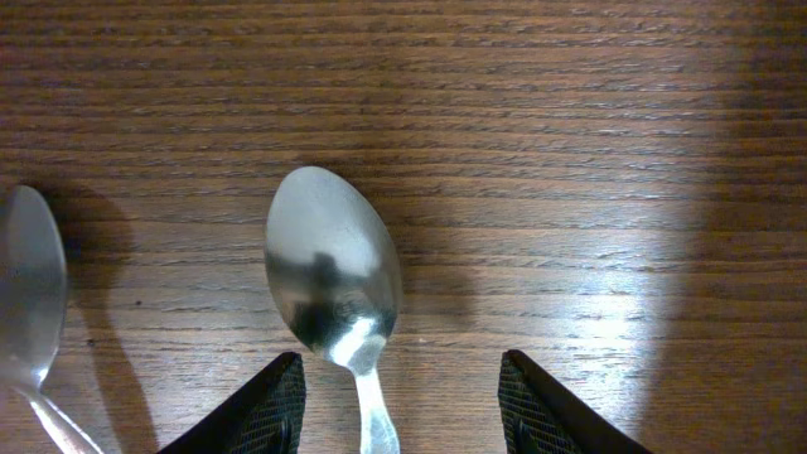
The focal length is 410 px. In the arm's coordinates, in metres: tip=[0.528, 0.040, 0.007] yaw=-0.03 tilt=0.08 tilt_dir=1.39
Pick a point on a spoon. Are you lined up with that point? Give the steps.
Spoon: at (332, 259)
Where the gripper would land: (400, 338)
Offset right in the picture ≈ -0.016 m
Offset up in the picture ≈ 0.027 m
Picture right, in the arm's axes = (cos(yaw), sin(yaw)) = (cos(-0.03), sin(-0.03)) = (1.000, -0.030)
Picture up, in the arm's axes = (-sin(yaw), cos(yaw)) = (0.030, 1.000)
Move = offset right × picture right + offset up × picture up = -0.016 × (1.000, -0.030) + 0.027 × (0.030, 1.000) = (-0.015, 0.027) m
Goal = tip + move = (0.528, 0.040) + (-0.015, 0.027) = (0.513, 0.067) m
Length of the move = √((-0.015)² + 0.027²) = 0.031 m
Lined up (within 0.02 m)? 0.031 ≥ 0.02, so no
